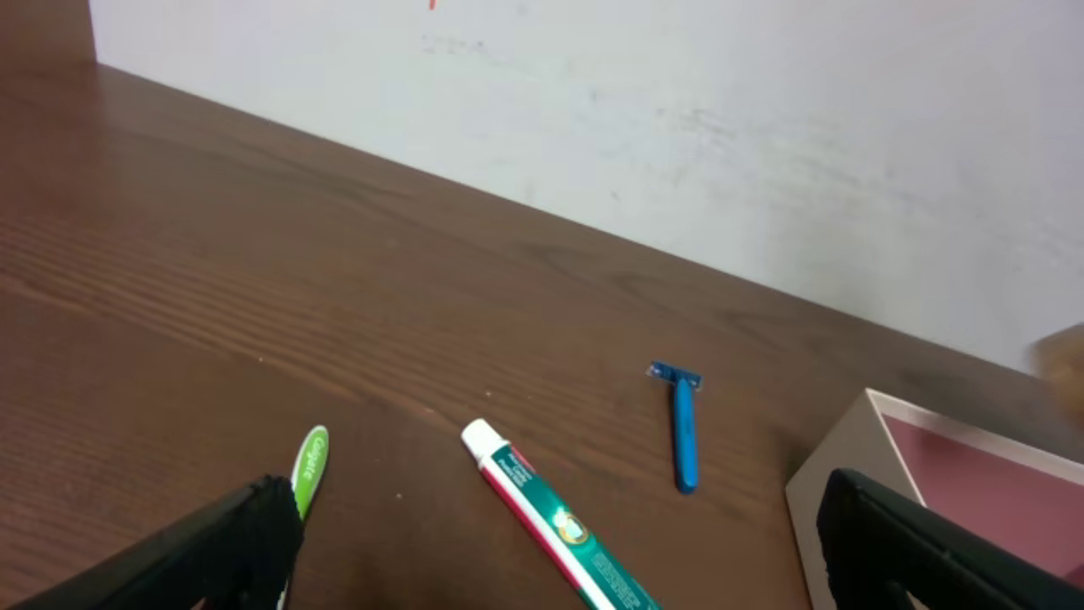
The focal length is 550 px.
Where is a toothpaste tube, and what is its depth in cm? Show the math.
Position in the image: (597, 575)
Opposite edges: (538, 540), (570, 510)
Size in pixels = √((570 - 538)² + (540 - 510)²) = 44 px
True size ≈ 2.1 cm
Depth = focal length × true size / size in pixels = 550 × 2.1 / 44 = 26.2 cm
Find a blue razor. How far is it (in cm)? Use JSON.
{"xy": [686, 380], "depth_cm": 40.3}
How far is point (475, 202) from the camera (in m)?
0.58
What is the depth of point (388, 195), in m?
0.54
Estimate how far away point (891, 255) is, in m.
0.59
